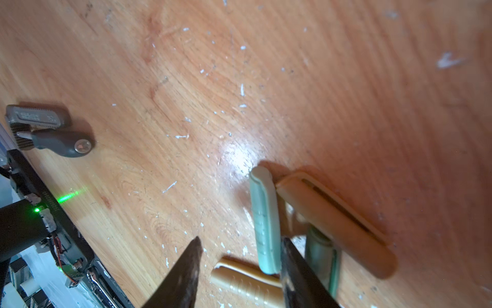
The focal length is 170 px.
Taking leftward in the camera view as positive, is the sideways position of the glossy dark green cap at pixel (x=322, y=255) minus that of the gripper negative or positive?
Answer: negative
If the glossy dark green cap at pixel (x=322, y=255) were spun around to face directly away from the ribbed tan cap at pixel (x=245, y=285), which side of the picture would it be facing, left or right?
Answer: right
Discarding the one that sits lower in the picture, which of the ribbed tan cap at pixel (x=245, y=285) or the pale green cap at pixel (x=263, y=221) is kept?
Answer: the pale green cap
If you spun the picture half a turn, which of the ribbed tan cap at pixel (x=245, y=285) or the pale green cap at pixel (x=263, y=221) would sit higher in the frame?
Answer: the ribbed tan cap
